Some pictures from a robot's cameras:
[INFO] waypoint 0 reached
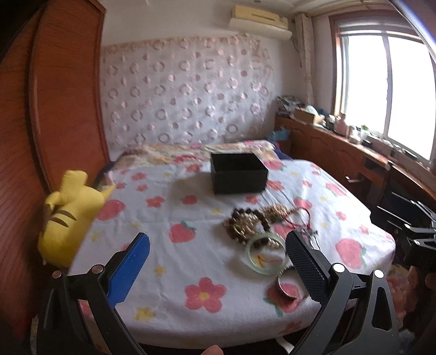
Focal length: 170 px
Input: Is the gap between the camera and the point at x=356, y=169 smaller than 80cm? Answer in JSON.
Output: {"value": false}
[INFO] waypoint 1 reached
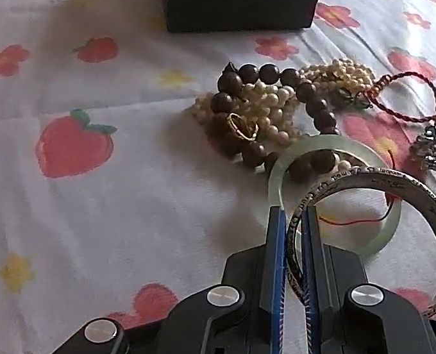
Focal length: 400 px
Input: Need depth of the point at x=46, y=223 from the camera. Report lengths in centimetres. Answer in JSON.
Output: {"value_cm": 19}
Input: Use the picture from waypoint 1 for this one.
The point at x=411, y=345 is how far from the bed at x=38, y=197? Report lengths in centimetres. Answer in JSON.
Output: {"value_cm": 19}
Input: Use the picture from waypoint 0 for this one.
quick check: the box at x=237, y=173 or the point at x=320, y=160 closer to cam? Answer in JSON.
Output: {"value": "box at x=237, y=173"}
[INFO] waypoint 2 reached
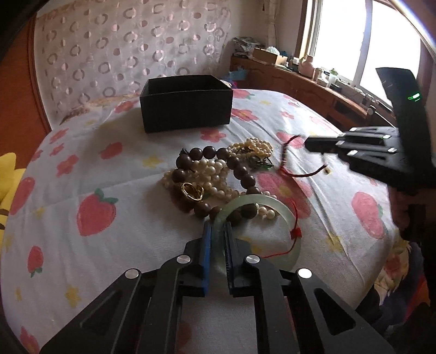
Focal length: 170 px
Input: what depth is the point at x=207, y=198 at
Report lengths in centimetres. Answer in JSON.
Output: {"value_cm": 15}
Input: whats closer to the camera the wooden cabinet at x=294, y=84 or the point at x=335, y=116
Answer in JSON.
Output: {"value": "point at x=335, y=116"}
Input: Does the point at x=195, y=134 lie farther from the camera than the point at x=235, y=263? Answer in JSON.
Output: {"value": true}
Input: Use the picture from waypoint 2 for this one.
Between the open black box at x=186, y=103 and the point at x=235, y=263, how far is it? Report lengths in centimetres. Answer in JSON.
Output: {"value_cm": 20}
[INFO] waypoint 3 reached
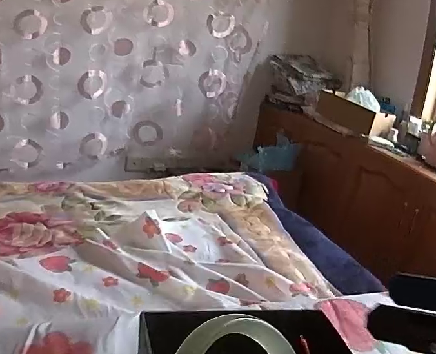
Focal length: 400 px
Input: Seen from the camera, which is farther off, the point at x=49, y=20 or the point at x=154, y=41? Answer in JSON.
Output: {"value": "point at x=154, y=41"}
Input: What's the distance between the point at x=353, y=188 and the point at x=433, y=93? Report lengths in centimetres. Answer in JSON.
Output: {"value_cm": 74}
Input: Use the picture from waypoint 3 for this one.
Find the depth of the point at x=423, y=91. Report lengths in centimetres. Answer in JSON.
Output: {"value_cm": 182}
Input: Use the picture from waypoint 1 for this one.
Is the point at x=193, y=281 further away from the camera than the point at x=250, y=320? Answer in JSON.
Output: {"value": true}
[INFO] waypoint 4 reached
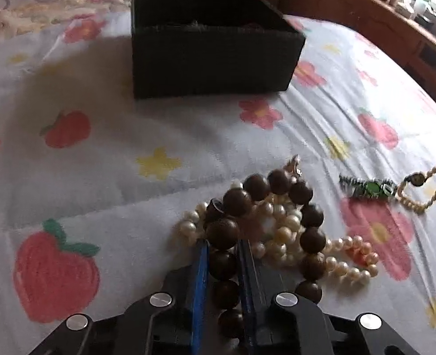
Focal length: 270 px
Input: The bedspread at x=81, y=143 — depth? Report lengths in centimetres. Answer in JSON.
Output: {"value_cm": 16}
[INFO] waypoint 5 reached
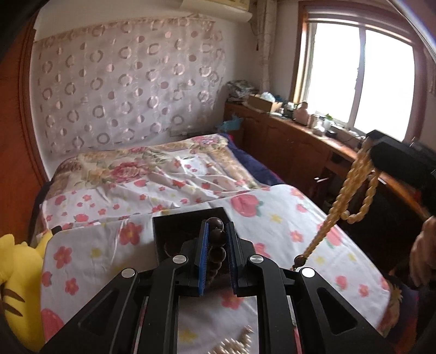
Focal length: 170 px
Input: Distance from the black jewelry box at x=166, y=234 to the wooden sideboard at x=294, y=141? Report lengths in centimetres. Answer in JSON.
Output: {"value_cm": 141}
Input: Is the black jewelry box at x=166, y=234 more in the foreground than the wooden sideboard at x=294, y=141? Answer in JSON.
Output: {"value": true}
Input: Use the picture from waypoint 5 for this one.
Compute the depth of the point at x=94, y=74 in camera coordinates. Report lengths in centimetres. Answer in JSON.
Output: {"value_cm": 108}
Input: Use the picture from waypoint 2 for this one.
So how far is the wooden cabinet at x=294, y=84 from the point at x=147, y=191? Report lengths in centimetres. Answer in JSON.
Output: {"value_cm": 159}
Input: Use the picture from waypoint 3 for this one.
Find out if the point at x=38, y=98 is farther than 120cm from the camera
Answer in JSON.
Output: {"value": true}
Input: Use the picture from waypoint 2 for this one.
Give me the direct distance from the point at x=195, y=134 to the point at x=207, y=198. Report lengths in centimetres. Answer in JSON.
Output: {"value_cm": 11}
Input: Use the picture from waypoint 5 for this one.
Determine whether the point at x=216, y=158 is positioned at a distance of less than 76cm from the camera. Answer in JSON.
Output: {"value": false}
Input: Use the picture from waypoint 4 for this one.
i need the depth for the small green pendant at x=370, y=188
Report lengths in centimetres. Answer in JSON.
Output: {"value_cm": 17}
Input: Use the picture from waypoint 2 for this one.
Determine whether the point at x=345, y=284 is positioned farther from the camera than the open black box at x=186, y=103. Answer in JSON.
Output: {"value": false}
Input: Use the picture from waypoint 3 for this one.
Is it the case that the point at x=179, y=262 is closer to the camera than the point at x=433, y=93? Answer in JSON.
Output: {"value": true}
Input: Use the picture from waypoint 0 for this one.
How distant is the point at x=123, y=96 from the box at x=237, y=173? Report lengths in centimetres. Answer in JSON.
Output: {"value_cm": 211}
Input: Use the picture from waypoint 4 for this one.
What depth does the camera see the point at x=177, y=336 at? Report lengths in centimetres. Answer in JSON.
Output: {"value_cm": 7}
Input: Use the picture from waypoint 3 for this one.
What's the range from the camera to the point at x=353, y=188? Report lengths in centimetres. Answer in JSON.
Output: {"value_cm": 171}
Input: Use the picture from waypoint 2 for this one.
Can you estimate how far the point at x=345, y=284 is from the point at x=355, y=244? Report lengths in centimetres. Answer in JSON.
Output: {"value_cm": 5}
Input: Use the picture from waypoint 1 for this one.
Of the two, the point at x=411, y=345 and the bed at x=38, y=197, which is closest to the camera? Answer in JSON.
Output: {"value": "point at x=411, y=345"}
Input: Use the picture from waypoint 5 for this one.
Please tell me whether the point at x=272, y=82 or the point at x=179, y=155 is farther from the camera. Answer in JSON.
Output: {"value": "point at x=272, y=82"}
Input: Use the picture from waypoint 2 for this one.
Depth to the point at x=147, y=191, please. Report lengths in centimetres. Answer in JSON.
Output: {"value_cm": 15}
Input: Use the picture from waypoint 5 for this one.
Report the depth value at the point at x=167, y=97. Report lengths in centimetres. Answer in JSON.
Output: {"value_cm": 168}
